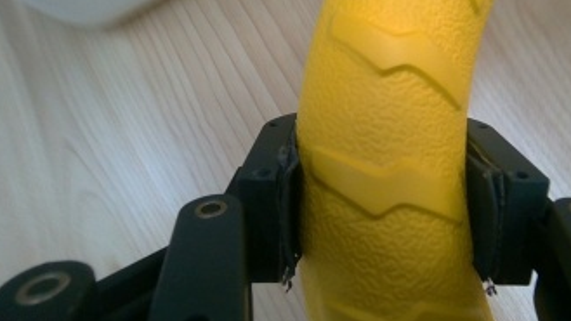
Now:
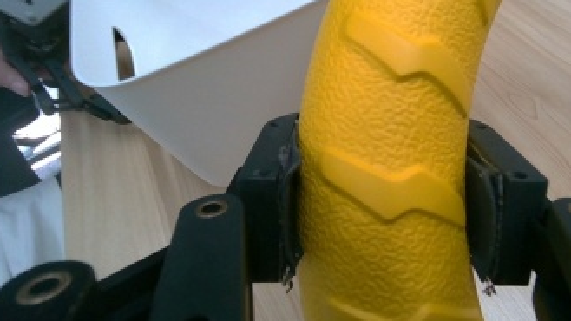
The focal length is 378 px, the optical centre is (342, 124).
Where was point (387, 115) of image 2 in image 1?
moved
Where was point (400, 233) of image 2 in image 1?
moved
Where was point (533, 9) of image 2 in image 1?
out of view
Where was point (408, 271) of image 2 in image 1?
moved
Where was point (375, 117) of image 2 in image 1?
moved
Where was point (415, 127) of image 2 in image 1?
moved
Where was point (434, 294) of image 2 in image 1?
moved
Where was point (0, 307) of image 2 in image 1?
on the gripper
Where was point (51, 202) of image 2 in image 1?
out of view
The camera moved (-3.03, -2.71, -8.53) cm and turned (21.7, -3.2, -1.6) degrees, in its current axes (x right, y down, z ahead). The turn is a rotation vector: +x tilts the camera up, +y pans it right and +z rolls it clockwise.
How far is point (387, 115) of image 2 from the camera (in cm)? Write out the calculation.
Same point in image 1: it moved, so can't triangulate
Estimated depth ≈ 7.4 cm
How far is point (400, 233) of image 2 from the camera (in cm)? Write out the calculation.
Same point in image 1: it moved, so can't triangulate
Estimated depth ≈ 7.4 cm
